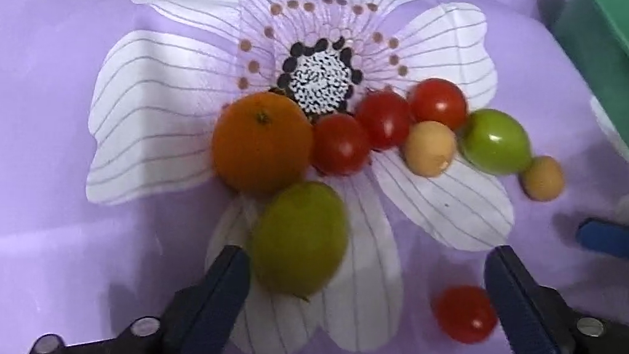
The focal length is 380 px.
Q: Is it wrong to say that the tan fruit at (431, 145) sits right of the yellow-green fruit at (298, 242) from the camera's point of view? Format: JSON
A: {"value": "no"}
Q: The tan fruit at (431, 145) would linger in the frame longest under a pan in which direction, left or right? Format: JSON
A: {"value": "right"}
Q: If this image were mirrored left-to-right, would the orange at (264, 136) then be to the left or right of the green tomato at (493, 140)? Format: JSON
A: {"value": "right"}
Q: If the goal is to get the green tomato at (493, 140) nearer the photo's vertical midline, should I tap its right or left side? Format: JSON
A: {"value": "right"}
